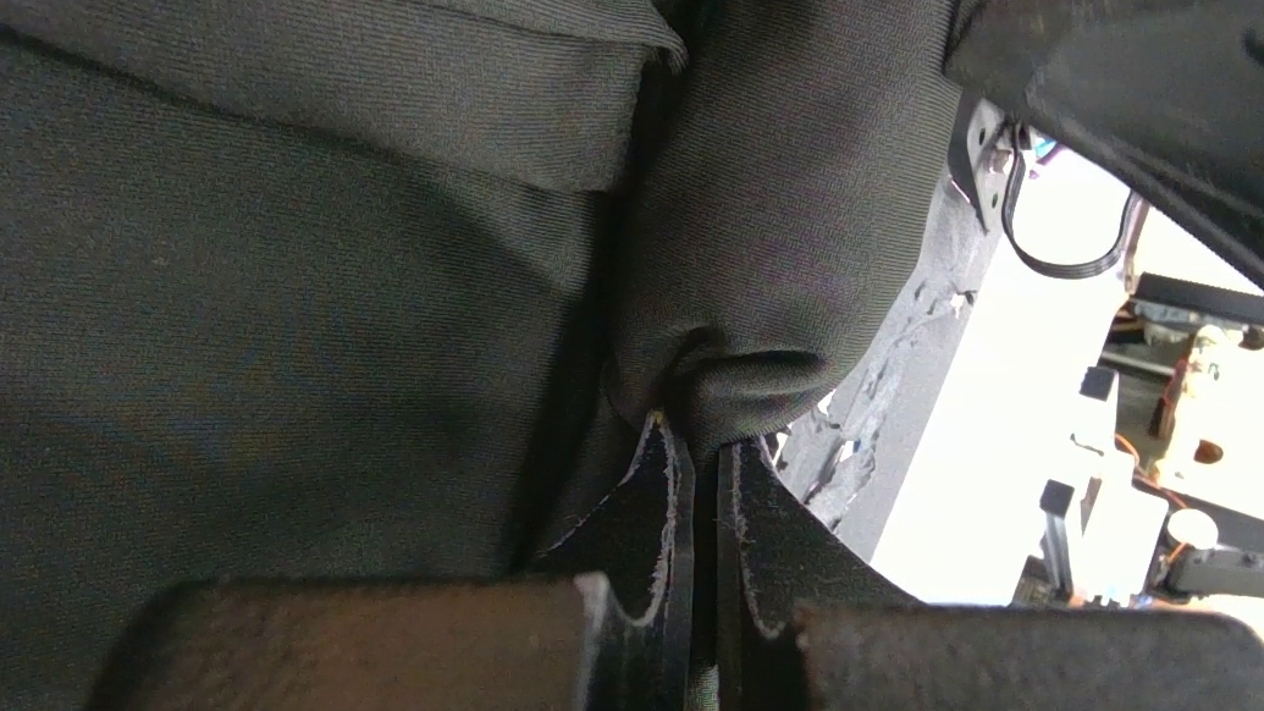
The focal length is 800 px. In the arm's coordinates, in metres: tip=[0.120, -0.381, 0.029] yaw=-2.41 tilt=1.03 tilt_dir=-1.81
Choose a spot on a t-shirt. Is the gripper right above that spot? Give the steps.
T-shirt: pixel (287, 252)
Going straight down, the gripper lands at: (623, 402)
Gap right in the picture ~ -0.060 m
Gap up in the picture ~ 0.045 m
Picture right, in the arm's axes = (cos(yaw), sin(yaw)) = (cos(-2.41), sin(-2.41)) = (-0.744, -0.668)
Picture up, in the arm's axes = (-sin(yaw), cos(yaw)) = (0.668, -0.744)
Move = gap right * picture right + gap up * picture up = -0.060 * (-0.744, -0.668) + 0.045 * (0.668, -0.744) = (0.075, 0.007) m
New position = tip + move = (0.120, -0.381) + (0.075, 0.007) = (0.195, -0.374) m
Length of the move = sqrt(0.075**2 + 0.007**2) = 0.075 m
Lined up (within 0.02 m)? 0.075 >= 0.02, so no
